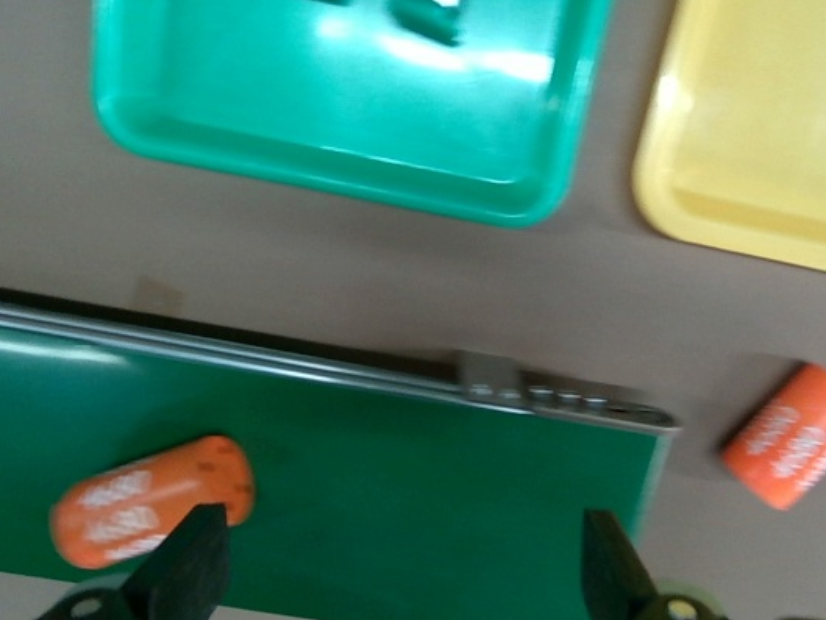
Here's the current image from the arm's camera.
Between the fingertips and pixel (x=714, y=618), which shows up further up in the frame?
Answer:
The fingertips
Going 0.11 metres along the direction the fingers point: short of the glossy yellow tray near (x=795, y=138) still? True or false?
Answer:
True
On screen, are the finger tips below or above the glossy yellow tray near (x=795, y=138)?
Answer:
Below
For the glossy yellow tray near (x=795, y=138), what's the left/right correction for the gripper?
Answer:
Right by 0.204 metres
